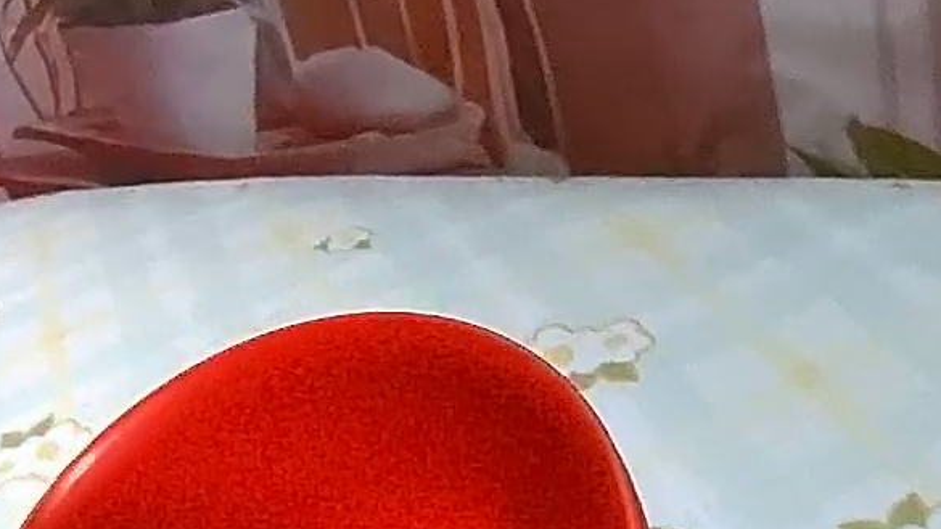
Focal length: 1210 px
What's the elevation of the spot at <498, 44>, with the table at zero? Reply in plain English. The spot at <498, 44> is 2.5 centimetres above the table.
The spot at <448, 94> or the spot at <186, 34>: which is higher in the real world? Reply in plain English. The one that's higher is the spot at <186, 34>.
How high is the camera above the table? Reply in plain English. The lens's height over the table is 23.1 centimetres.
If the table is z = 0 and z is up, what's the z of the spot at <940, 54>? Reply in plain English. The spot at <940, 54> is 1.8 centimetres above the table.
